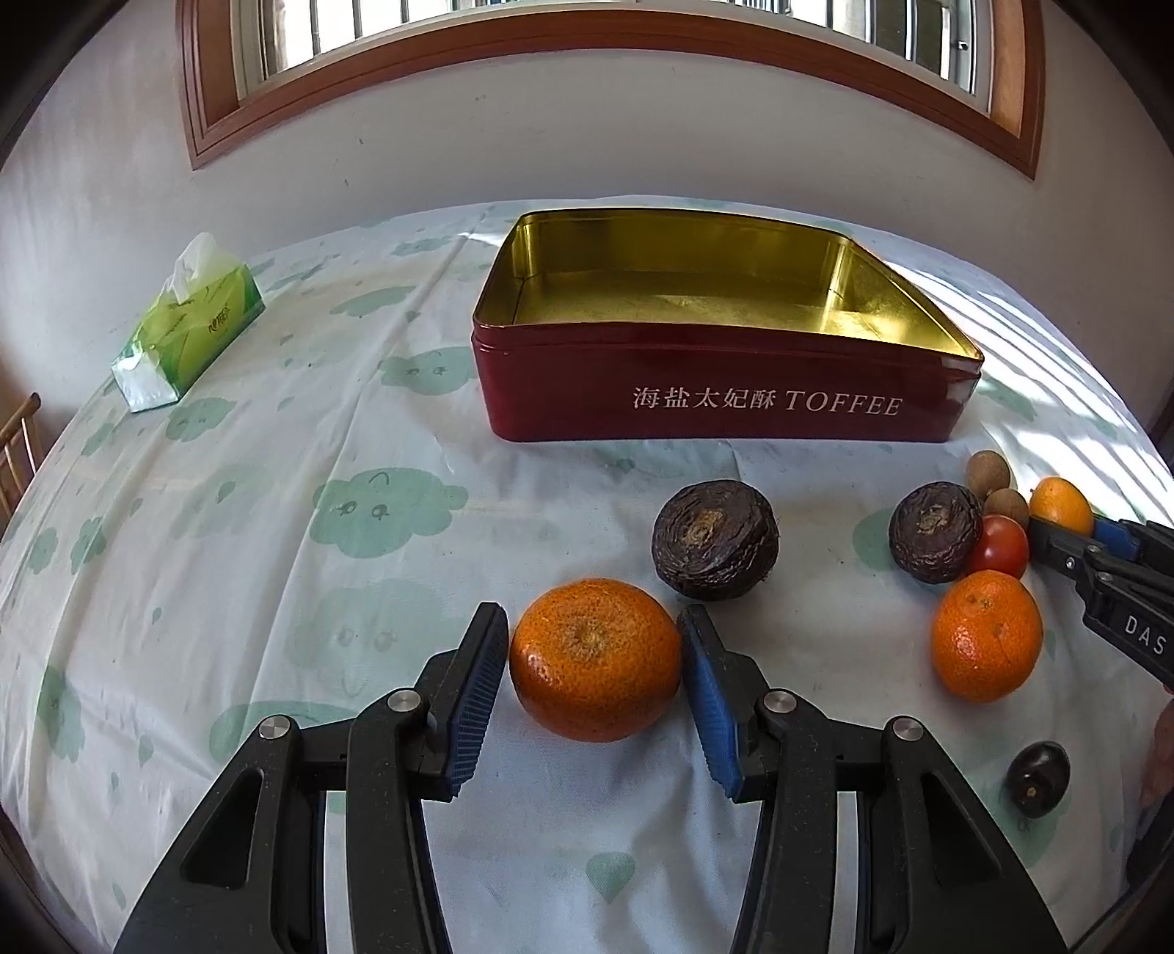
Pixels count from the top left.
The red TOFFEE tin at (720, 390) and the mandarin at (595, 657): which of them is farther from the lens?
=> The red TOFFEE tin lies farther out.
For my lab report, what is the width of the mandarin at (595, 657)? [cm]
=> Around 4.0 cm, I'd say.
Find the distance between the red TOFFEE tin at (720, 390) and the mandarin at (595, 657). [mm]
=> roughly 111 mm
